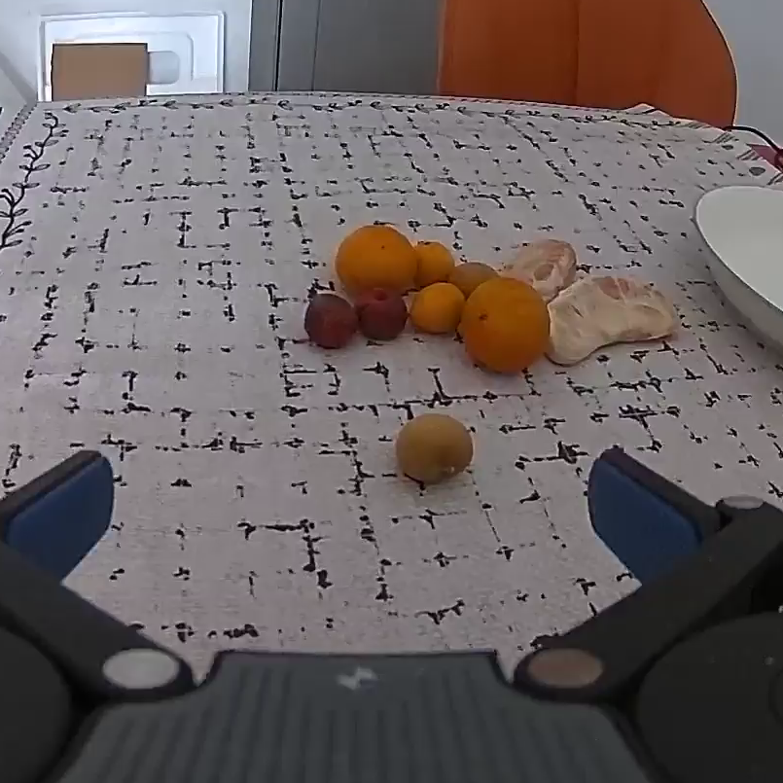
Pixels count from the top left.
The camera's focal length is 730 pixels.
**As the camera sees it, on which side, left or right, is the red fruit located at column 332, row 318 free to be touched without a sideways swipe also catching the peeled citrus segment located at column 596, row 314?**
Left

**A person facing the same way as the camera: which side of the red fruit located at column 332, row 318 is the peeled citrus segment on for them, left or right?**
Right

